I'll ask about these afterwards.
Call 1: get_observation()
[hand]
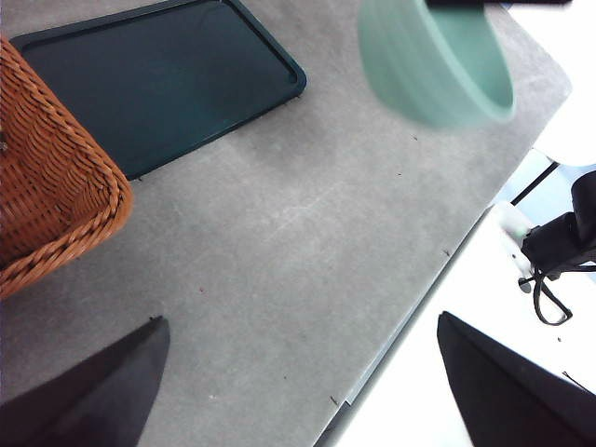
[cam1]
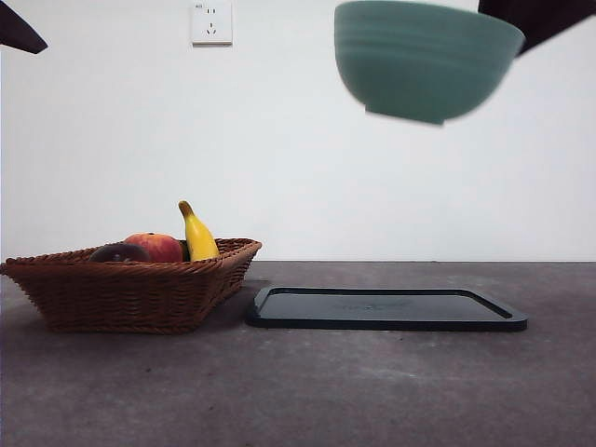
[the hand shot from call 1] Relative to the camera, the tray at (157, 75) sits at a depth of 418 millimeters.
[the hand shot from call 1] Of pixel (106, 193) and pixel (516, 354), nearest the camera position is pixel (516, 354).
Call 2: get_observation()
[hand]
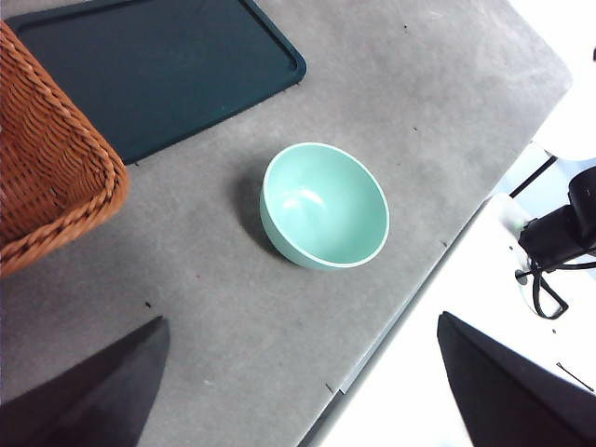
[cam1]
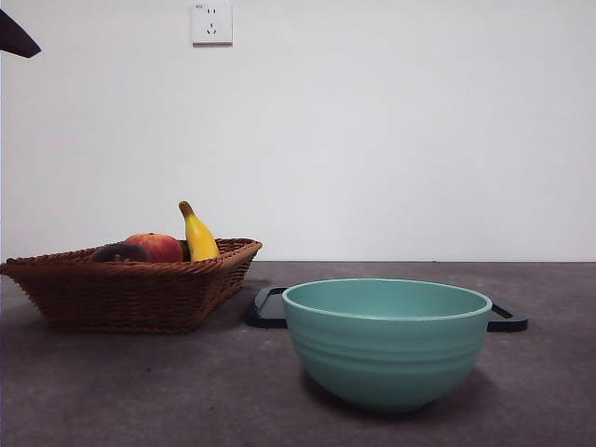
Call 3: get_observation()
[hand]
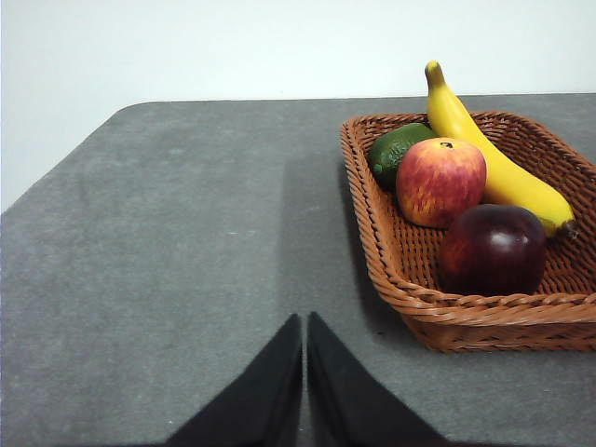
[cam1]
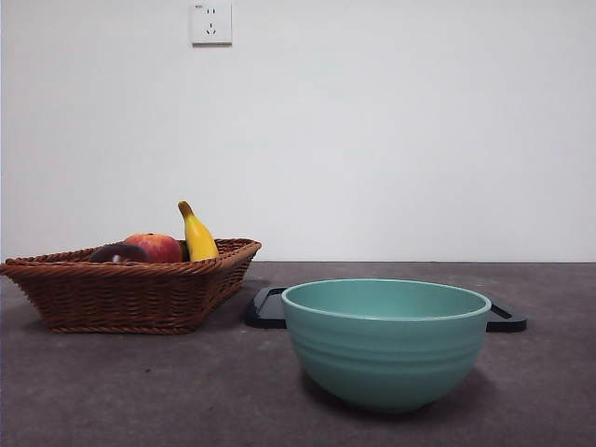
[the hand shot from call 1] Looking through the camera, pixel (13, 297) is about 288 millimeters away.
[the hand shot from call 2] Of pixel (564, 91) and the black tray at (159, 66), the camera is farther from pixel (564, 91).
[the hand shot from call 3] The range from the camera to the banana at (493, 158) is 367 millimeters.
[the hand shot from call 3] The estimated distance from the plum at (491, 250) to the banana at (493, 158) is 146 millimeters.
